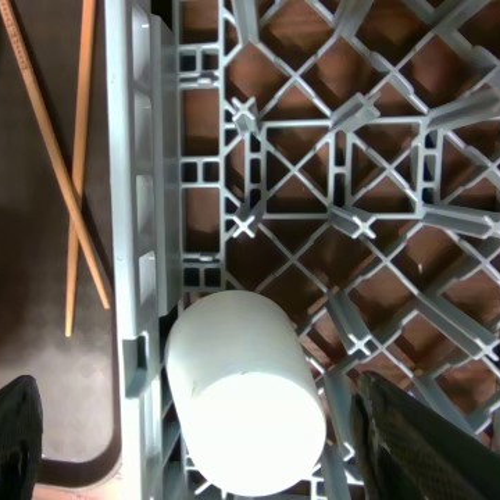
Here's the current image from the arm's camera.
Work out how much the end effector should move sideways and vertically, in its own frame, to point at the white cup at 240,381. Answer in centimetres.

The gripper should go 2.0 cm right and 5.2 cm down.

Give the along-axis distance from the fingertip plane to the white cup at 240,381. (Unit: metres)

Looks like 0.070 m.

